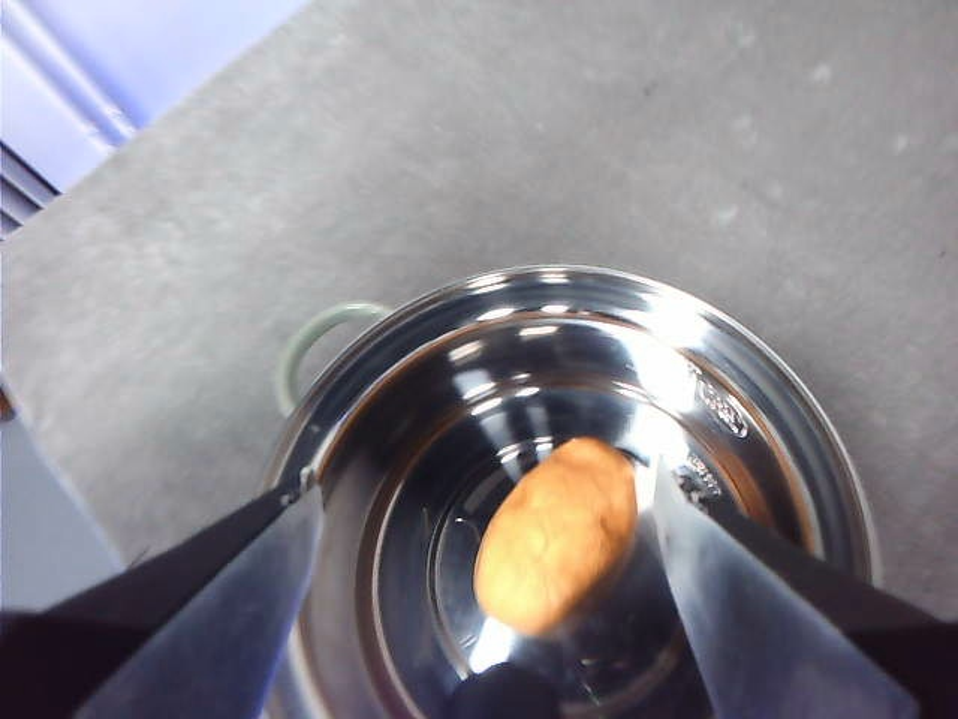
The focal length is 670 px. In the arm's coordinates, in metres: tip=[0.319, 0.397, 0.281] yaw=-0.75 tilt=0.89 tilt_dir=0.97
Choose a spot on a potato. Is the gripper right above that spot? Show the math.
Potato: pixel (557, 534)
Where the gripper would land: (556, 614)
Gap right in the image ≈ 0.003 m
Gap up in the image ≈ 0.031 m
Image right, in the arm's axes = (cos(yaw), sin(yaw)) = (cos(-0.75), sin(-0.75)) = (0.732, -0.682)
Image up, in the arm's axes = (-sin(yaw), cos(yaw)) = (0.682, 0.732)
Move = gap right × image right + gap up × image up = 0.003 × (0.732, -0.682) + 0.031 × (0.682, 0.732) = (0.023, 0.021) m
Target = tip + move = (0.319, 0.397) + (0.023, 0.021) = (0.342, 0.418) m
Length of the move = √(0.023² + 0.021²) = 0.031 m
Lined up (within 0.02 m)? 0.031 ≥ 0.02, so no
